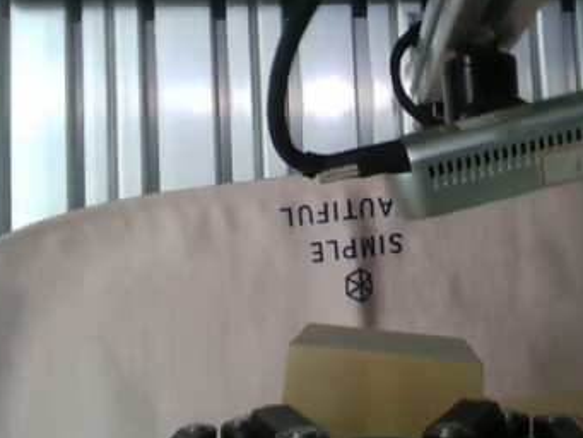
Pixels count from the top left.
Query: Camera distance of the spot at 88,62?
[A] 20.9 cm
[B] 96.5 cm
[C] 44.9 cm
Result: [C]
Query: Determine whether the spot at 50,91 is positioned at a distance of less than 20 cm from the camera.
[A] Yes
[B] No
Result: [B]
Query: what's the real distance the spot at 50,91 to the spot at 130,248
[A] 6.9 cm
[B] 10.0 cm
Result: [B]
